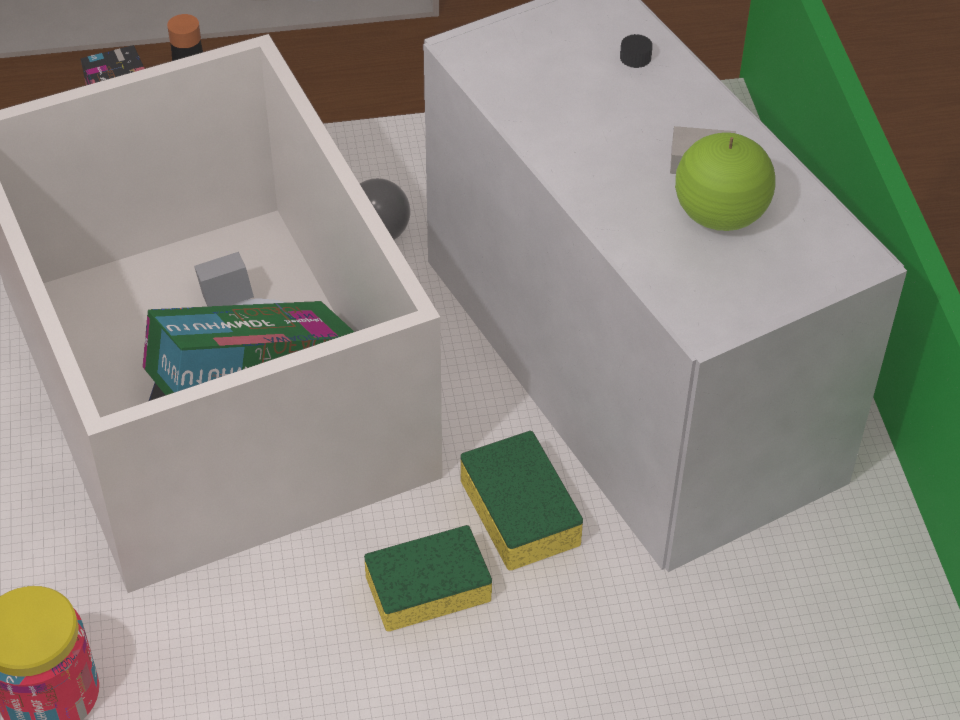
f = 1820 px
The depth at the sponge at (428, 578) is 1.55 m.
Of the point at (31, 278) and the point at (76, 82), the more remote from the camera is the point at (76, 82).
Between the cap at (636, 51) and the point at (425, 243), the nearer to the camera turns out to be the cap at (636, 51).
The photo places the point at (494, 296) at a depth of 1.71 m.
